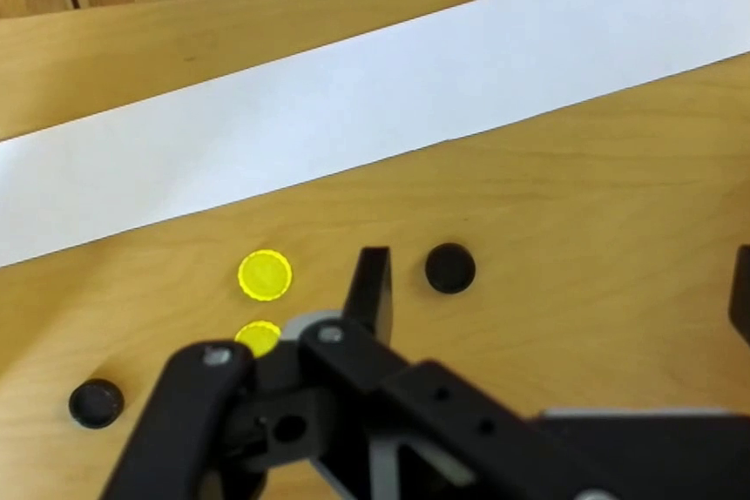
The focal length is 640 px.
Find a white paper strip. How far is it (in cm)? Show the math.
Location: (656, 13)
Edges: (297, 54), (333, 172)
Size in the image = √((333 - 297)² + (172 - 54)²) = 123 px
True size ≈ 7.4 cm
Depth = focal length × true size / size in the image = 640 × 7.4 / 123 = 38.5 cm
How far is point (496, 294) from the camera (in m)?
0.409
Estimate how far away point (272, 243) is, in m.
0.399
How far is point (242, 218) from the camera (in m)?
0.396
